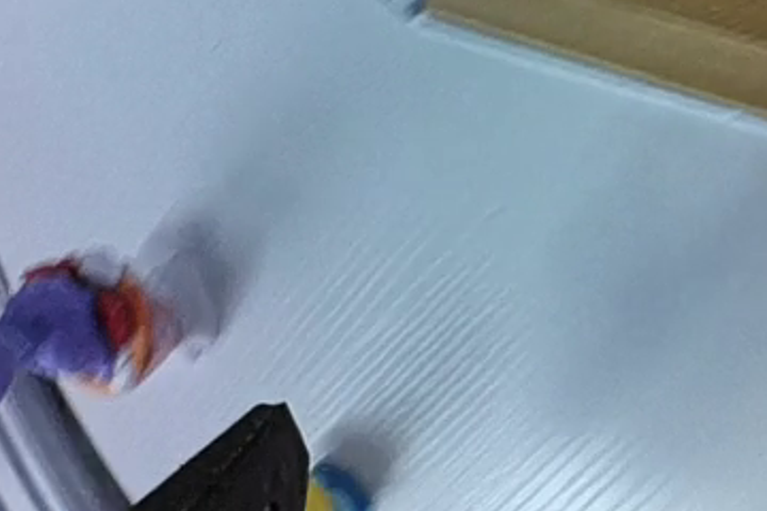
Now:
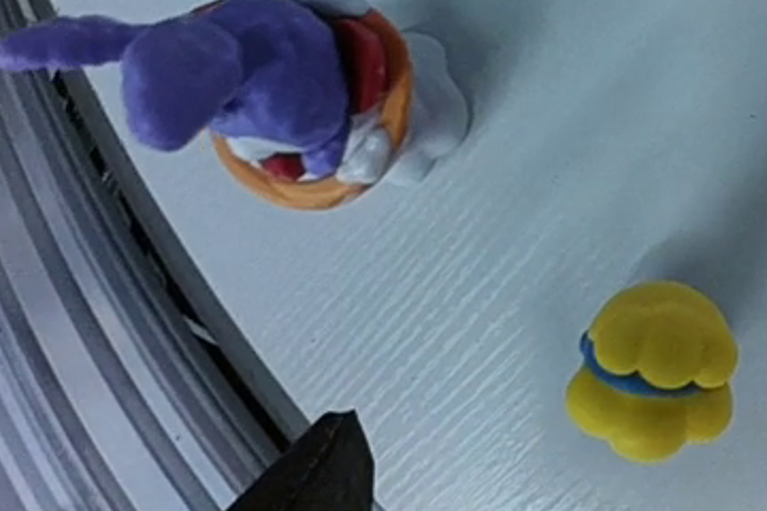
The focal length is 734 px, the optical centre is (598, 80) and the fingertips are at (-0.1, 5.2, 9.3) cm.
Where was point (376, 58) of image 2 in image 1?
[117, 323]
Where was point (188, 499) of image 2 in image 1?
out of view
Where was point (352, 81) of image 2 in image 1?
[106, 336]
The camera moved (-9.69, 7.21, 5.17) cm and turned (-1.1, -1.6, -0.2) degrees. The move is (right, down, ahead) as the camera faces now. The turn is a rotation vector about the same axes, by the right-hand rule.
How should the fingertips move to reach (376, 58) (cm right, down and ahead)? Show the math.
Same point in image 1: (117, 323)
Lens distortion: too large to triangulate
Estimated depth ≈ 13.1 cm
Right of the camera = (x − centre x) × depth / focal length = (376 − 598) × 13.1 / 734 = -4.0 cm
Down from the camera = (y − centre y) × depth / focal length = (58 − 80) × 13.1 / 734 = -0.4 cm
Offset = (right, down, depth) − fingertips = (-4.0, -0.4, 13.1) − (-0.1, 5.2, 9.3) = (-3.9, -5.6, 3.8) cm
If I closed now, would that point be between the fingertips? no
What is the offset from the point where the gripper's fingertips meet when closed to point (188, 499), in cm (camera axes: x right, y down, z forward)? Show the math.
Same point in image 1: out of view, so can't triangulate
Estimated depth ≈ 15.9 cm
Right of the camera ≈ -11.4 cm
Down from the camera ≈ 11.7 cm
Offset = (right, down, depth) − fingertips = (-11.4, 11.7, 15.9) − (-0.1, 5.2, 9.3) = (-11.3, 6.5, 6.6) cm
If I closed now, would that point be between the fingertips? no
